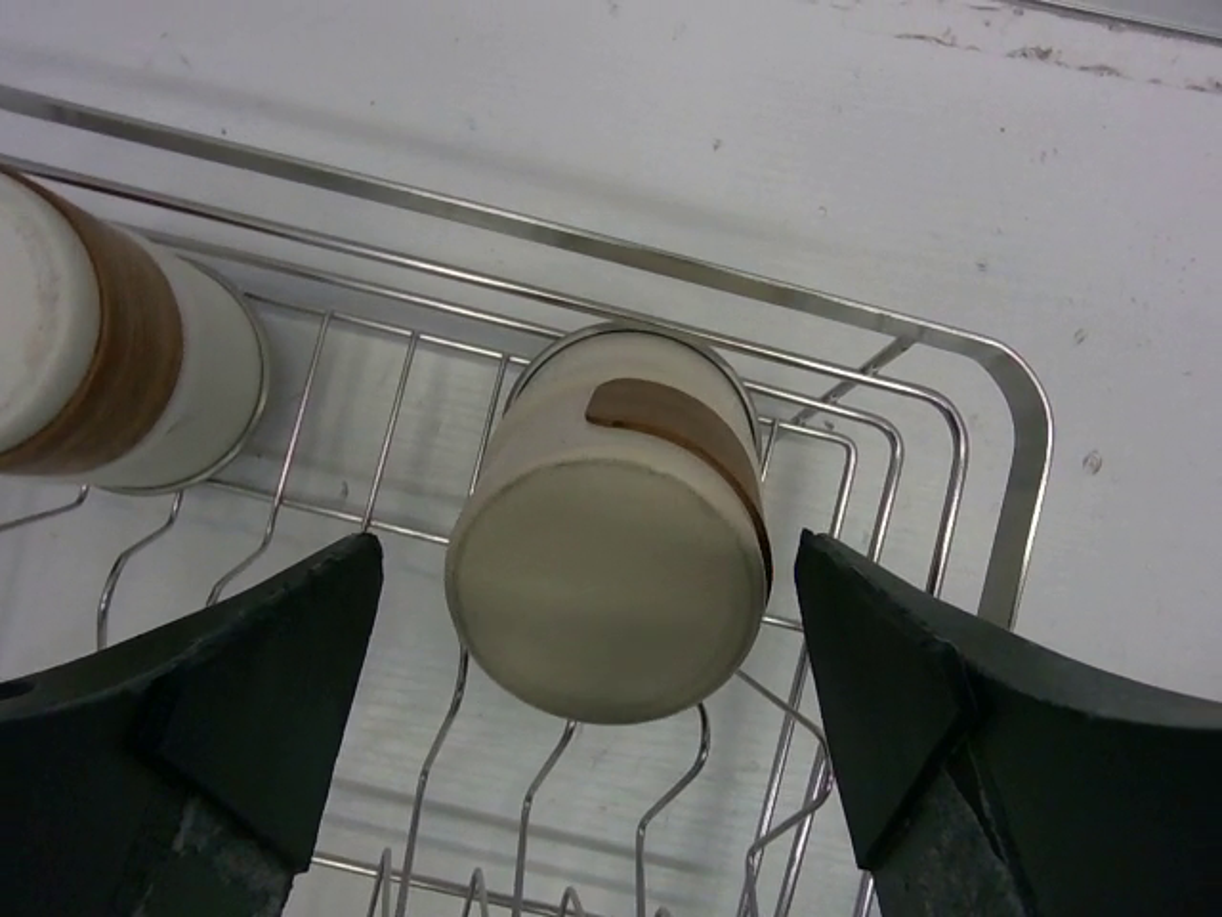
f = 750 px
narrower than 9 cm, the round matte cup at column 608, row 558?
Yes.

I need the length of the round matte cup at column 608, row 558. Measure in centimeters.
9.5

